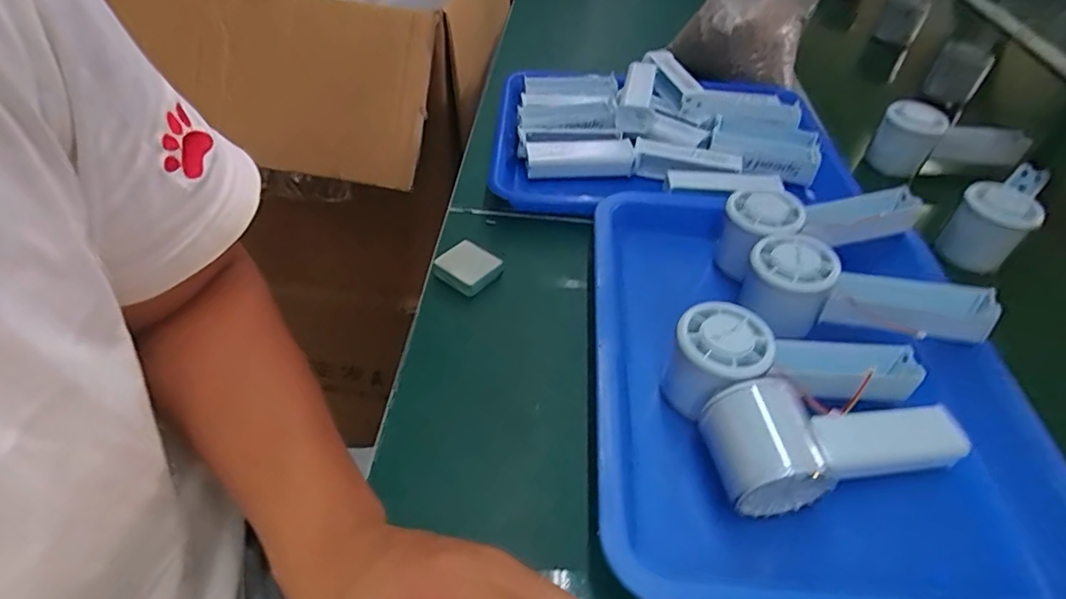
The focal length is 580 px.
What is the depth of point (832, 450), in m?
0.308
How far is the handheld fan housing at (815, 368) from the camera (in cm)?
36.4
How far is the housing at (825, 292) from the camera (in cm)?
40.3
